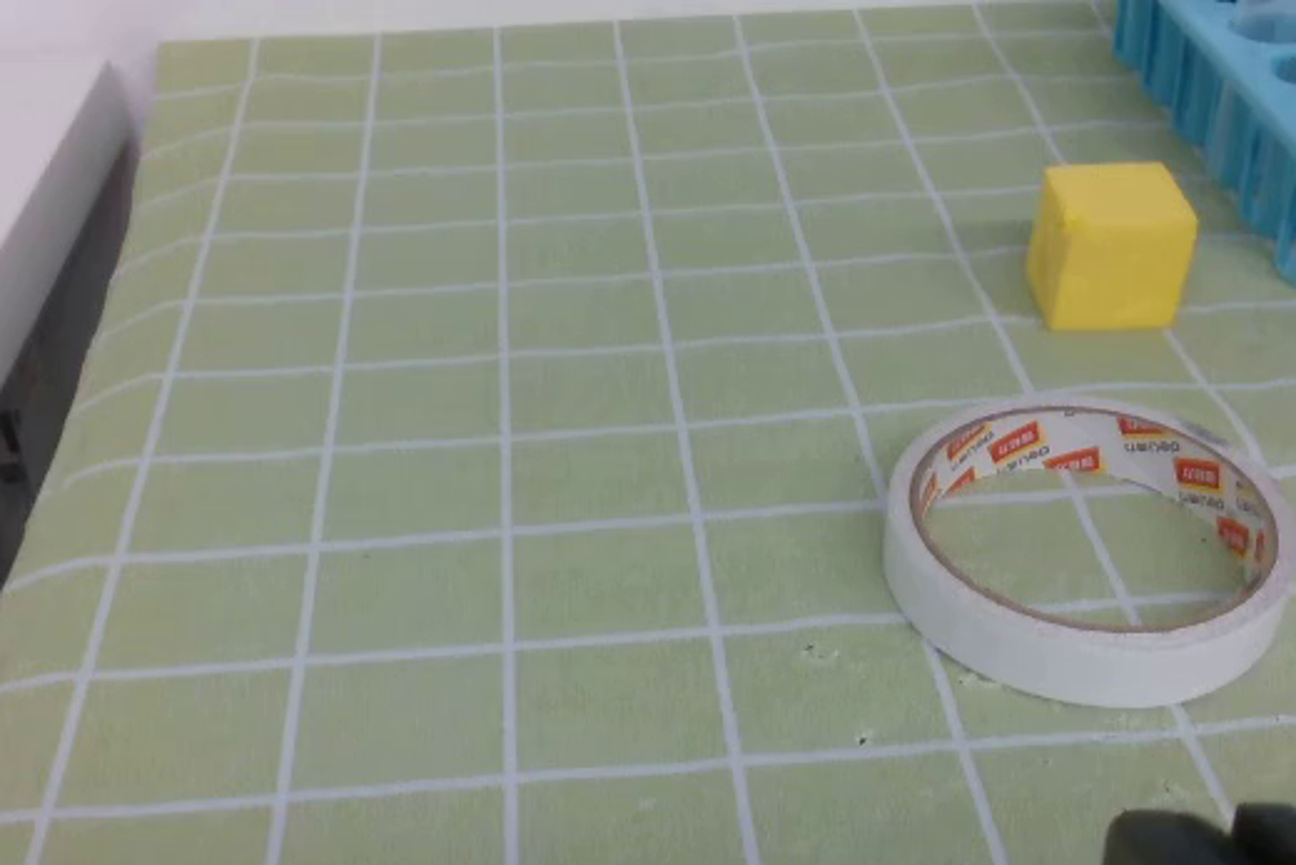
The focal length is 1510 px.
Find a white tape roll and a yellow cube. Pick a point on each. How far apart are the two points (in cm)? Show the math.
White tape roll: pixel (1087, 552), depth ≈ 38.1 cm
Yellow cube: pixel (1107, 243), depth ≈ 44.0 cm
Difference across the image ≈ 9.2 cm
Depth difference = 44.0 - 38.1 = 5.9 cm
Straight-line distance = √(difference across the image² + depth difference²) = √(9.2² + 5.9²) = 10.9 cm
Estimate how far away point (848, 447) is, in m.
0.42
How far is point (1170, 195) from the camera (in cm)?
44.6
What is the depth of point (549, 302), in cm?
48.2
